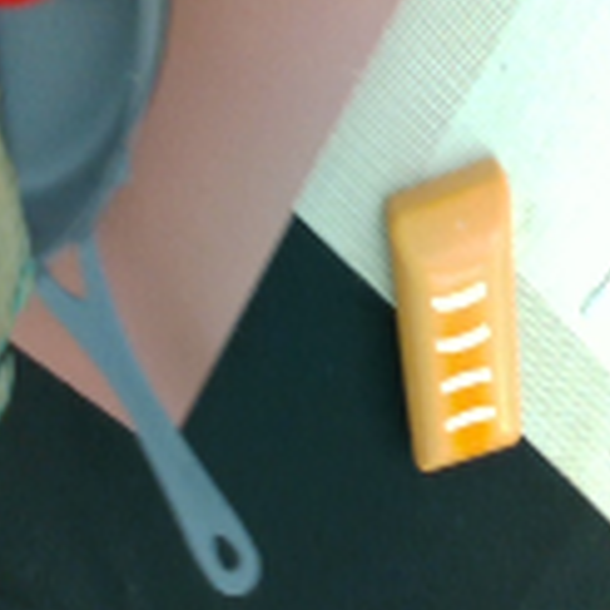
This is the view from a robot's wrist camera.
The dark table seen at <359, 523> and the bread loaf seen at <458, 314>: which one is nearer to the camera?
bread loaf
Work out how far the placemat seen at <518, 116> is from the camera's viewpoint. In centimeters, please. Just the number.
25.5
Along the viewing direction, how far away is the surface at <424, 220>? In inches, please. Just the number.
9.7
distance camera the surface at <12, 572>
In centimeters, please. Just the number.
30.7
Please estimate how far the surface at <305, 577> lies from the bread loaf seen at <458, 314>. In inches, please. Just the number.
5.6
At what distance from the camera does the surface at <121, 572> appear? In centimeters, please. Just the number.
31.2
